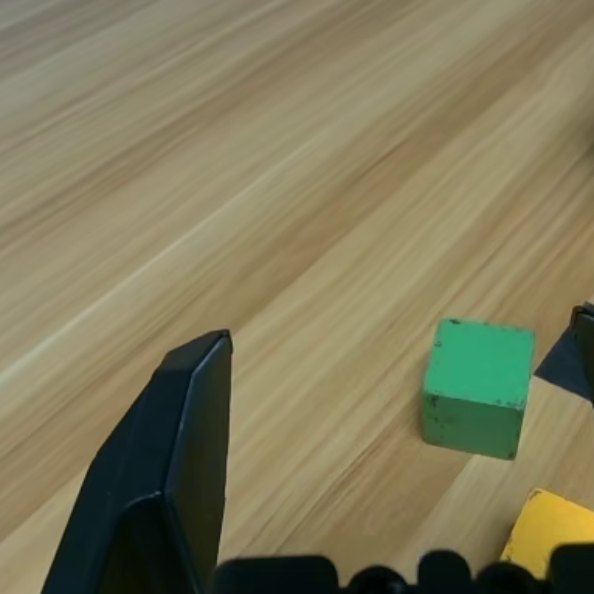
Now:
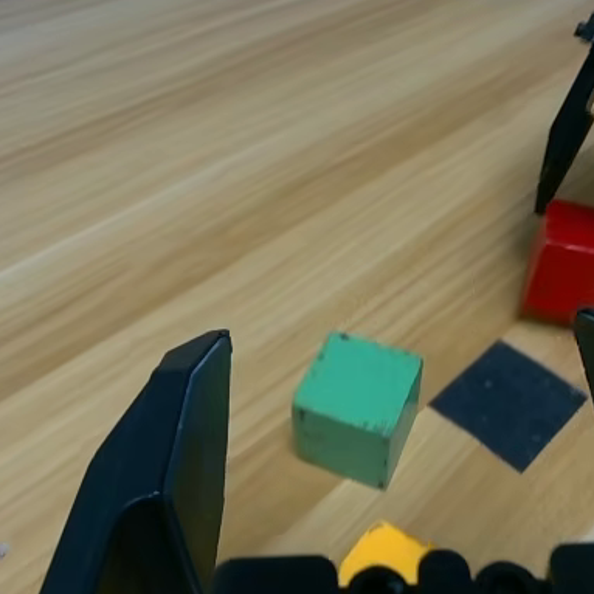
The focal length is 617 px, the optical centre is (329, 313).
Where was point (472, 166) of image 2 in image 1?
[521, 136]
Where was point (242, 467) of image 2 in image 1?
[375, 456]
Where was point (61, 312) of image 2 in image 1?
[162, 333]
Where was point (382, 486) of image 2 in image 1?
[512, 456]
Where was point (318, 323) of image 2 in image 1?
[411, 310]
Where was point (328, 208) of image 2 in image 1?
[391, 197]
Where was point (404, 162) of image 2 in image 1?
[453, 141]
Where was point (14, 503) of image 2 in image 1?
hidden
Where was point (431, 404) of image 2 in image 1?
[538, 373]
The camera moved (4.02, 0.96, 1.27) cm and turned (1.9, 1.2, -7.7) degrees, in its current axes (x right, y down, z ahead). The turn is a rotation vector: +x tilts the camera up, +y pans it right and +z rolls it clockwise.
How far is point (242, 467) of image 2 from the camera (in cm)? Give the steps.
In image 1: (375, 456)
Lens distortion: small
Corrected for the turn = (375, 456) rotated by (-1.9, -1.2, 7.7) degrees = (341, 482)
Parallax in x = 341 - 242 = 99 px
Pixels from centre = 341 - 329 = 12 px
Depth = (focal length * move right - pixels from centre * move ahead) / parallax = (617 * 4.02 - 12 * 1.27) / 99 = (2480.34 - 15.24) / 99 = 2465.1 / 99 = 24.9 cm
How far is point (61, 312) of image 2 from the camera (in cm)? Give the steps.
In image 1: (162, 333)
Lens distortion: small
Corrected for the turn = (162, 333) rotated by (-1.9, -1.2, 7.7) degrees = (145, 330)
Parallax in x = 145 - 61 = 84 px
Pixels from centre = 145 - 329 = -184 px
Depth = (focal length * move right - pixels from centre * move ahead) / parallax = (617 * 4.02 - (-184) * 1.27) / 84 = (2480.34 - (-233.68)) / 84 = 2714.02 / 84 = 32.3 cm
